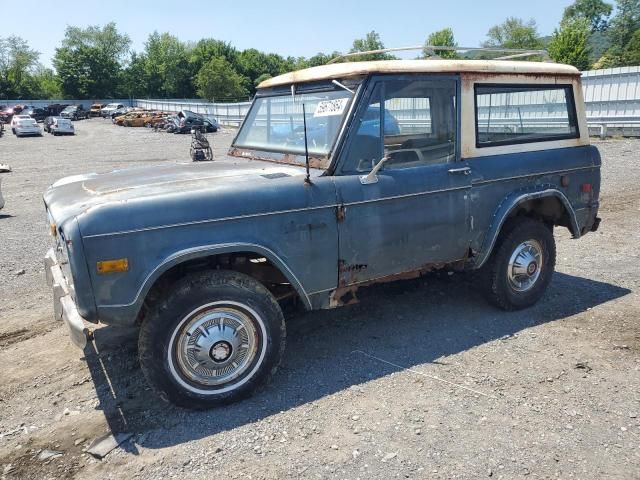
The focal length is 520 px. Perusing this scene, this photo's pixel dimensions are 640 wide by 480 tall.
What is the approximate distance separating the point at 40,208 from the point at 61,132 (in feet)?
102

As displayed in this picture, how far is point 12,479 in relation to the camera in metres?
2.83

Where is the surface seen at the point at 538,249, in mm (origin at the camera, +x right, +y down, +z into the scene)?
(2049, 89, 4891)

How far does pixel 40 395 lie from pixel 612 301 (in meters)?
5.02

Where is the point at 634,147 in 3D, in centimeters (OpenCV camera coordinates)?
(1000, -294, 1658)

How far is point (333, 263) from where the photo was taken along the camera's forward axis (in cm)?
367

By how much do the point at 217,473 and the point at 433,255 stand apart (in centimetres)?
230

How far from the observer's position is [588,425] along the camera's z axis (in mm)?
3166

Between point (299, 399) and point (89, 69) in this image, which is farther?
point (89, 69)

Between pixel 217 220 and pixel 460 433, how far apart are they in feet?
6.41

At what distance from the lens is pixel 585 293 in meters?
5.28

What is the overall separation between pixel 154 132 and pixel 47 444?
38.0 metres

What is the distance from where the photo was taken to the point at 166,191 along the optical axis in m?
3.29

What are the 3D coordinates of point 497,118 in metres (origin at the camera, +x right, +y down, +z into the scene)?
(1.54, -1.05, 4.51)

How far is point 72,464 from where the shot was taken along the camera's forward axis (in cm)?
295

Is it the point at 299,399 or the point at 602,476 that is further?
the point at 299,399

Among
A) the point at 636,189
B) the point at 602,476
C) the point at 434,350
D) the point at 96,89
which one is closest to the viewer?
the point at 602,476

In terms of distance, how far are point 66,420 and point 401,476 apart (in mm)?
2149

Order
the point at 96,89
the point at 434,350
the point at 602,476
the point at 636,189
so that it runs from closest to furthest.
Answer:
the point at 602,476 → the point at 434,350 → the point at 636,189 → the point at 96,89

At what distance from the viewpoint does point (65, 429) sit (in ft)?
10.7

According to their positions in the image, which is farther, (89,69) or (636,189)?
(89,69)

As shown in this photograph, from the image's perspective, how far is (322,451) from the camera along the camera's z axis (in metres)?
2.99

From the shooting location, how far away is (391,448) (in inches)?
118
